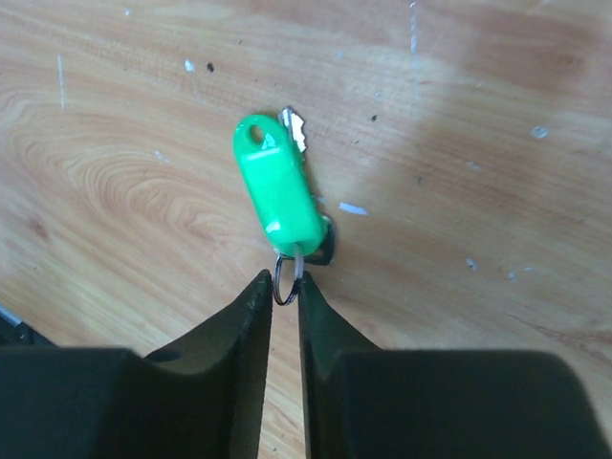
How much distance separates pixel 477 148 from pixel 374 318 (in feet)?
0.23

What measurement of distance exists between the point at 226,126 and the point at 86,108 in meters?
0.07

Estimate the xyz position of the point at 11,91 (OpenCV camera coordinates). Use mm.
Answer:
(-135, -63, 185)

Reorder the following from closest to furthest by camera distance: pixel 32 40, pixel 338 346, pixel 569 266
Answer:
pixel 338 346 < pixel 569 266 < pixel 32 40

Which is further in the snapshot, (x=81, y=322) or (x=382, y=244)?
(x=81, y=322)

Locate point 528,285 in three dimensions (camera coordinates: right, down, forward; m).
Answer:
(0.061, 0.015, 0.113)

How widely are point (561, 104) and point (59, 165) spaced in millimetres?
202

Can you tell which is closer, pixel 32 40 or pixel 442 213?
pixel 442 213

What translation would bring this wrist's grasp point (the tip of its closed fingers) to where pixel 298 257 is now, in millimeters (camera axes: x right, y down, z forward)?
(5, -9, -13)

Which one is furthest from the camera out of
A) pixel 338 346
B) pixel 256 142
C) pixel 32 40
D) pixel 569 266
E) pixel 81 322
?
pixel 81 322

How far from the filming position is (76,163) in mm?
187

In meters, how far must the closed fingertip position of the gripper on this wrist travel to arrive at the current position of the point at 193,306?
0.07

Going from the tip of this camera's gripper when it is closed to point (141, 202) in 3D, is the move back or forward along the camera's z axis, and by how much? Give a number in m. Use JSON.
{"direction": "forward", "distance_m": 0.028}

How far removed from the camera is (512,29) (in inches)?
3.49

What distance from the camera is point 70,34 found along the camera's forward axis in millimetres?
152

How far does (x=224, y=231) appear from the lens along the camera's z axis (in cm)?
16.1

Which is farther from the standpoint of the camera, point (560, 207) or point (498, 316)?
point (498, 316)

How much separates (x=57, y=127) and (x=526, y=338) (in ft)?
0.66

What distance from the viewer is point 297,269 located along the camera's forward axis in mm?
137

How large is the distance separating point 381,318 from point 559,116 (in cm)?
8.2

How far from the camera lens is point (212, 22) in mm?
122

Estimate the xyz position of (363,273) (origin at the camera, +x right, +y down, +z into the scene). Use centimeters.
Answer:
(1.9, 1.5, 13.8)

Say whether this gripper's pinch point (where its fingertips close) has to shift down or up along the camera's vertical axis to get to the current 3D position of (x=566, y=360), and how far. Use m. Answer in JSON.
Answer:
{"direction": "down", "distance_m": 0.019}

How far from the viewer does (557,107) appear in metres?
0.09

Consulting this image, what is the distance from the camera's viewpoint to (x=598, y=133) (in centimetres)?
9.0

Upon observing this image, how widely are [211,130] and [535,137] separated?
0.10m

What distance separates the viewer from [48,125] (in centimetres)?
18.4
